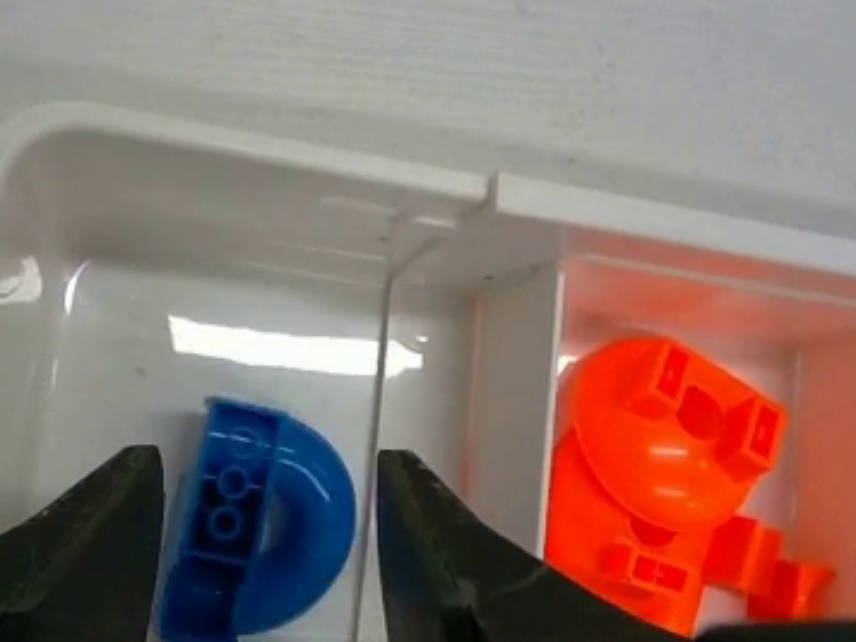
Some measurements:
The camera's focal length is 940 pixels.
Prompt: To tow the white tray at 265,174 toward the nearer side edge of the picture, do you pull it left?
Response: yes

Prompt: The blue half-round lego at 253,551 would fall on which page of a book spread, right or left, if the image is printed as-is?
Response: left

